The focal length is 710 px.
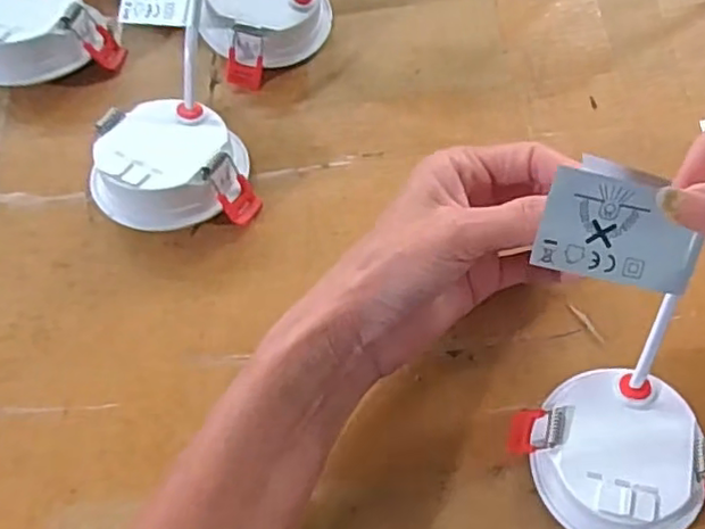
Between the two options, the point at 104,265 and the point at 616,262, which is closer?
the point at 616,262

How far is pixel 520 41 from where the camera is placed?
1.263 ft

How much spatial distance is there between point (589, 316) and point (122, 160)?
0.23 m

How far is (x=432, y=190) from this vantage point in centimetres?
28.5

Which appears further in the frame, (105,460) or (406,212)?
(105,460)

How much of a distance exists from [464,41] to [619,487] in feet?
0.82

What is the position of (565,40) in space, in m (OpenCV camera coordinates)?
(0.120, -0.127, 0.381)

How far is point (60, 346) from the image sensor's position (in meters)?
0.36

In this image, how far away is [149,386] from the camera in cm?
34.5

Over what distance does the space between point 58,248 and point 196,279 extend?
0.07m

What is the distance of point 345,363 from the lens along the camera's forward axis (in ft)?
0.91

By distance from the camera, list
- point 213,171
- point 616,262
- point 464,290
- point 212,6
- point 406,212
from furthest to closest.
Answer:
point 212,6
point 213,171
point 464,290
point 406,212
point 616,262

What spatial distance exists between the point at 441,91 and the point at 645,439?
21.0 centimetres

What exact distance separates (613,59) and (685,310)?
0.487 feet

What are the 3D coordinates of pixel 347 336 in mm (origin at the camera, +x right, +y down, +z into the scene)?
(-1, 26, 271)

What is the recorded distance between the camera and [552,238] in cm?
24.9

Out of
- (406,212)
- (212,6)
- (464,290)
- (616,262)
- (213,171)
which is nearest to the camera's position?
(616,262)

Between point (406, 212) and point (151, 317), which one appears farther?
point (151, 317)

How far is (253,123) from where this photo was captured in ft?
1.28

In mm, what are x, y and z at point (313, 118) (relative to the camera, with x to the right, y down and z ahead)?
(-20, -78, 386)

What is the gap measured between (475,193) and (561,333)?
8.1 centimetres

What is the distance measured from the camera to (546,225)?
0.25 m

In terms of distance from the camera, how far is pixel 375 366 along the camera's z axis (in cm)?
28.6
